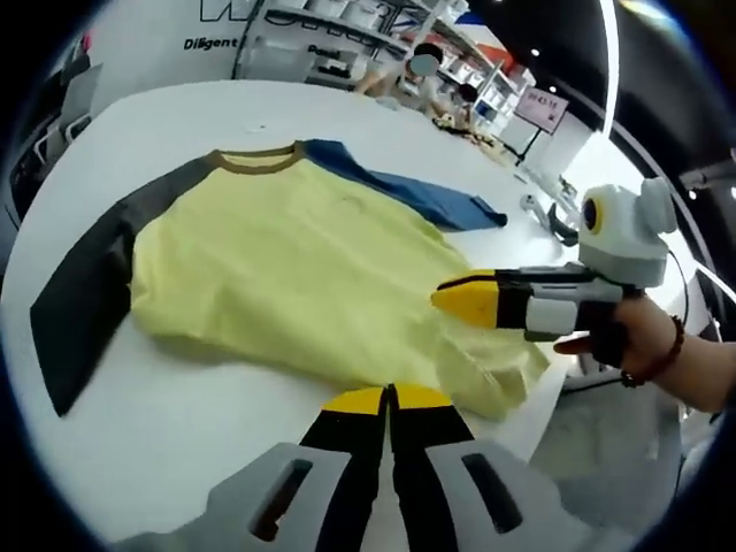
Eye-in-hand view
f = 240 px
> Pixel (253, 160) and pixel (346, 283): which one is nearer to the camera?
Pixel (346, 283).
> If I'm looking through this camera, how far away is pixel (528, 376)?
20.9 centimetres.
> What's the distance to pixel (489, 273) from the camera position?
16.2 centimetres.
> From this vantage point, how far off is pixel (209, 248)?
16.1 centimetres.
